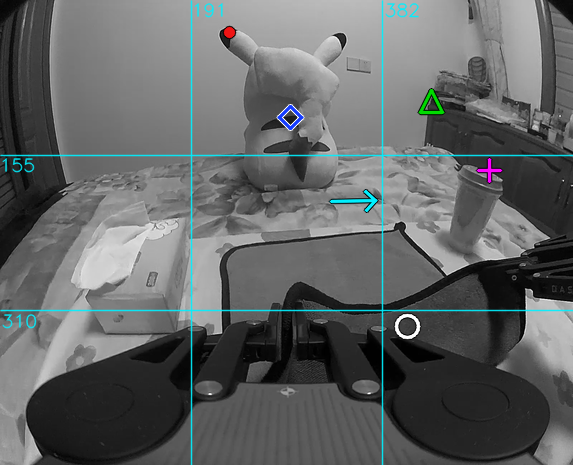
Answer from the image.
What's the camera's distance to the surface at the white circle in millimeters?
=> 195
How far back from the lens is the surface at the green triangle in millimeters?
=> 1520
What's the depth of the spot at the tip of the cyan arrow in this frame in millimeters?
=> 579
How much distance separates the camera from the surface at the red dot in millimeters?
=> 538
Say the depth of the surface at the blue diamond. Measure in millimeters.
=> 547
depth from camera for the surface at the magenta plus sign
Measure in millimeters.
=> 1179
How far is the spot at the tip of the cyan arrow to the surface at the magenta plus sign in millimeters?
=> 1183
